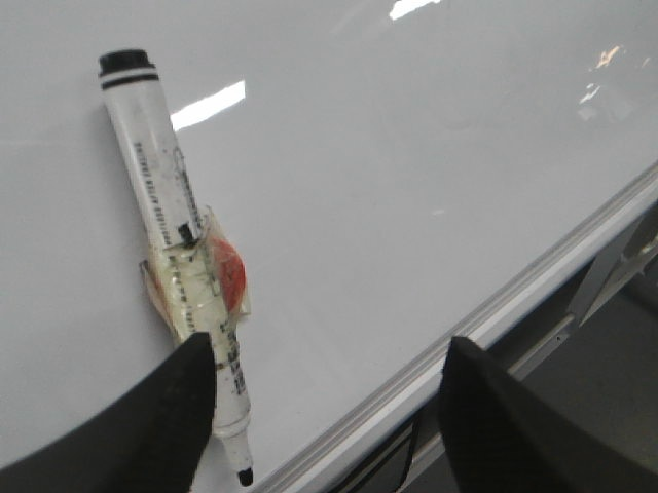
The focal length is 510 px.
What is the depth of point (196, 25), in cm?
16.3
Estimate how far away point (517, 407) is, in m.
0.083
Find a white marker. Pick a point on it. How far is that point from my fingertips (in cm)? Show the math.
Where the fingertips would meet: pixel (328, 370), depth ~ 11.6 cm
White marker: pixel (183, 285), depth ~ 15.0 cm
Ahead = object depth - fingertip depth = 15.0 - 11.6 = 3.4 cm
Right of the fingertips ~ -4.3 cm
Down from the fingertips ~ -1.6 cm
Total distance = sqrt(ahead**2 + right**2 + down**2) = sqrt(3.4**2 + (-4.3)**2 + (-1.6)**2) = 5.7 cm
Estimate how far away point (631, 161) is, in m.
0.277
